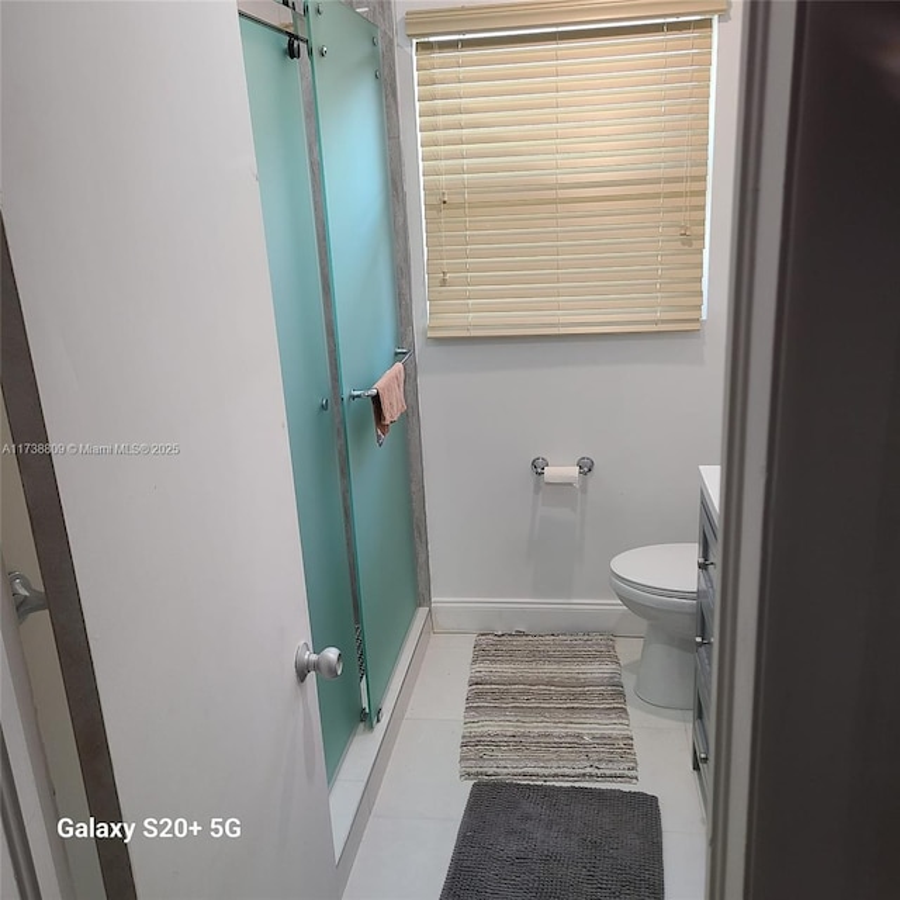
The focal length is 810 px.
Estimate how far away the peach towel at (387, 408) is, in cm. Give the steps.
Edge pixels: (401, 361), (380, 444)
Real span ≈ 25.4 cm
Span in pixels = √((401 − 380)² + (444 − 361)²) = 86 px
Distance from the camera = focal length × real span ÷ span in pixels = 810 × 25.4 ÷ 86 = 239.2 cm
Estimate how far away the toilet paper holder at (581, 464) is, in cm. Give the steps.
Edge pixels: (530, 466), (594, 466)
Real span ≈ 23.1 cm
Span in pixels = 594 − 530 = 64 px
Distance from the camera = focal length × real span ÷ span in pixels = 810 × 23.1 ÷ 64 = 292.4 cm
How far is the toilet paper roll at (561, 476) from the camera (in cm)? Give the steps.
Edge pixels: (542, 476), (579, 476)
Real span ≈ 13.0 cm
Span in pixels = 579 − 542 = 37 px
Distance from the camera = focal length × real span ÷ span in pixels = 810 × 13.0 ÷ 37 = 284.6 cm
